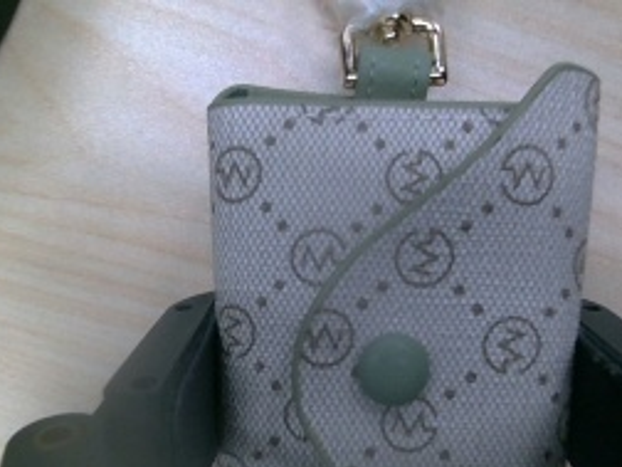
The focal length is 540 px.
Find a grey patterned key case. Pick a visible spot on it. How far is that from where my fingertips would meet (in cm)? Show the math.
Where the fingertips would meet: at (374, 327), depth ≈ 11.2 cm
Grey patterned key case: at (401, 208), depth ≈ 7.4 cm
Ahead = object depth - fingertip depth = 7.4 - 11.2 = -3.8 cm
Right of the fingertips ≈ 0.1 cm
Down from the fingertips ≈ -1.9 cm
Total distance = sqrt(ahead^2 + right^2 + down^2) = sqrt((-3.8)^2 + 0.1^2 + (-1.9)^2) = 4.2 cm
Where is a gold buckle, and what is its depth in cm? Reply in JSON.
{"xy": [401, 25], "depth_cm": 8.3}
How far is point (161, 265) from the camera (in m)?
0.12
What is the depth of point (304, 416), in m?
0.08
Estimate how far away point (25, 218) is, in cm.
11.6
